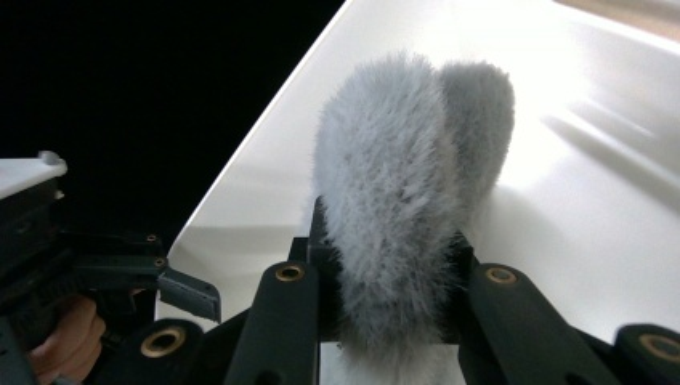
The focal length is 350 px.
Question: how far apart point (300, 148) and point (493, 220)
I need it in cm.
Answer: Around 12.1cm.

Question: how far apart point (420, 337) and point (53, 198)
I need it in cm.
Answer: Around 20.9cm.

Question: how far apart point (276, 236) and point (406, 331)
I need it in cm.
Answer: Around 18.5cm.

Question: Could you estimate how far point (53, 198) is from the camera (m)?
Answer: Around 0.188m.

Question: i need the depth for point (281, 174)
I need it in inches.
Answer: Around 8.9in.

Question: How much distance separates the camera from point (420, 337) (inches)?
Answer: Around 2.9in.

